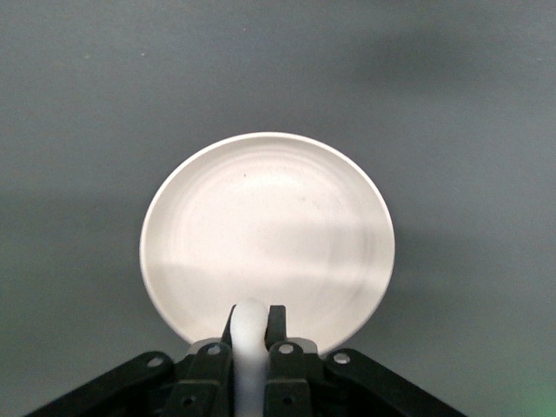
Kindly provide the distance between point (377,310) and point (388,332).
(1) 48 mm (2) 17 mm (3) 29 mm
(3) 29 mm
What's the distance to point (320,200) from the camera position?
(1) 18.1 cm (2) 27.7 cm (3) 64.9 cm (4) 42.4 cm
(2) 27.7 cm
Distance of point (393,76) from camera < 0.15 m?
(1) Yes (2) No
(2) No
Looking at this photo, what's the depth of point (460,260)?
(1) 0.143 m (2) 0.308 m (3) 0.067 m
(2) 0.308 m
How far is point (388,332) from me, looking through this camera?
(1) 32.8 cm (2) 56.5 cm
(1) 32.8 cm
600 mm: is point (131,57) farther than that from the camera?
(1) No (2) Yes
(1) No
